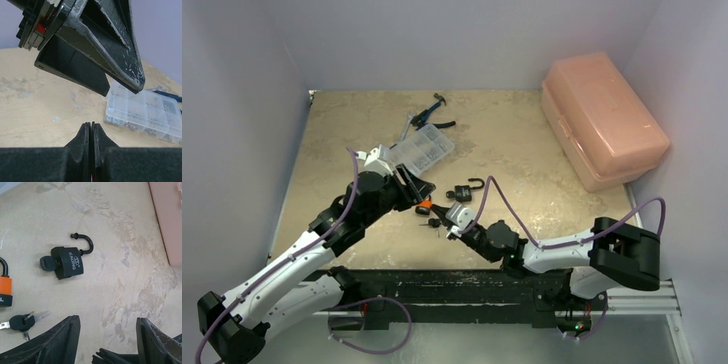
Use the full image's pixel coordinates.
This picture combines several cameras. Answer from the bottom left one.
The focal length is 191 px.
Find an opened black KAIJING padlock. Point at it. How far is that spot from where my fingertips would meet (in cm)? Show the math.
Where the fingertips would meet: pixel (107, 320), depth ≈ 14.8 cm
Opened black KAIJING padlock: pixel (66, 261), depth ≈ 33.1 cm
Ahead = object depth - fingertip depth = 33.1 - 14.8 = 18.3 cm
Right of the fingertips ≈ -8.2 cm
Down from the fingertips ≈ -7.3 cm
Distance = √(ahead² + right² + down²) = √(18.3² + (-8.2)² + (-7.3)²) = 21.3 cm
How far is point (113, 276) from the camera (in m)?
0.456
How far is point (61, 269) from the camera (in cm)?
32.8
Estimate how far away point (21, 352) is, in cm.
7.8
